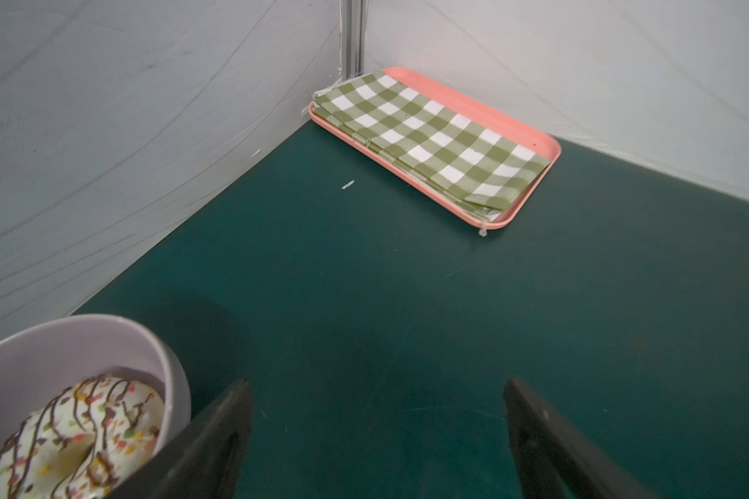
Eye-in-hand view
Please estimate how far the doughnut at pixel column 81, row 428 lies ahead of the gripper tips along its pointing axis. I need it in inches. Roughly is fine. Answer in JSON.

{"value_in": 1}

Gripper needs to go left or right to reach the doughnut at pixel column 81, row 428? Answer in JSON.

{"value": "left"}

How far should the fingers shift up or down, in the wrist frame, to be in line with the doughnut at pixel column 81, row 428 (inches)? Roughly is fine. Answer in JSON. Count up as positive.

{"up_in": -2}

